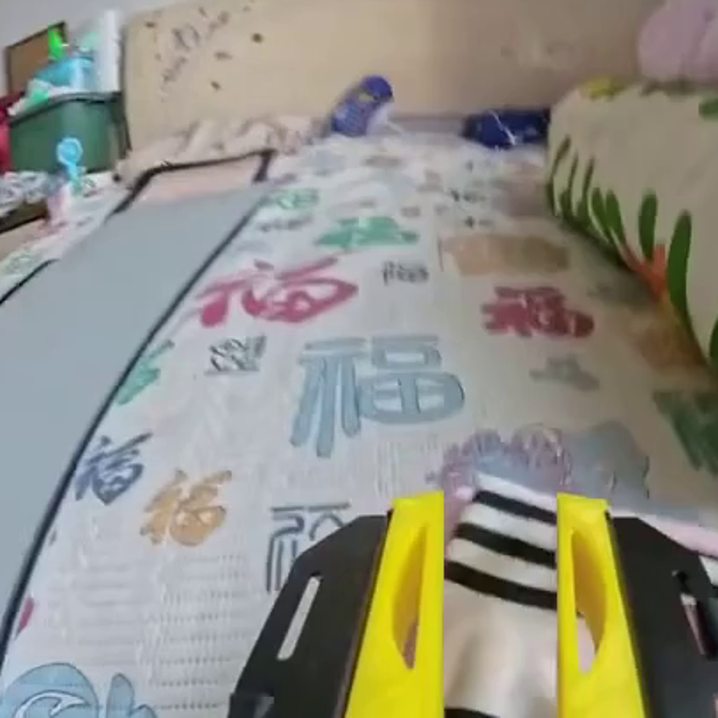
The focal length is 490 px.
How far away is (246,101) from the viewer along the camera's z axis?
3360 mm

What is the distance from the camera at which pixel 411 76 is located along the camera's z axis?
3.19m

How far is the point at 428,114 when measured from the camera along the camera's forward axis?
3.26m

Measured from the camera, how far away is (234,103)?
3368mm

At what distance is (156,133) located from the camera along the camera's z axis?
3.45m

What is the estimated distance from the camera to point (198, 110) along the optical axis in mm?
3390
